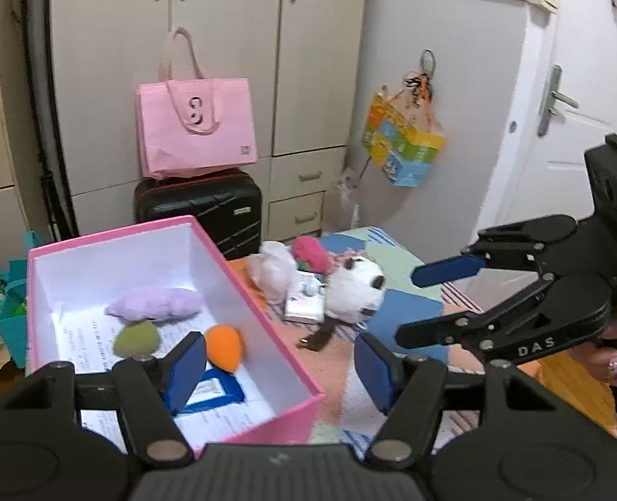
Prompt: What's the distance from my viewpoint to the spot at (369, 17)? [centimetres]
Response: 119.5 cm.

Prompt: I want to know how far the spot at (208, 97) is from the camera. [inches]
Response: 37.7 in.

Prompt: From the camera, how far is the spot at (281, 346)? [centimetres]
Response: 30.2 cm.

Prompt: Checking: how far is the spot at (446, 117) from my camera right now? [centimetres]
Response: 102.3 cm.

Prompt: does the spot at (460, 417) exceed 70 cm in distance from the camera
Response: No.

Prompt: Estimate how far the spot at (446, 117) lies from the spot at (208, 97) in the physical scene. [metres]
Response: 0.676 m.

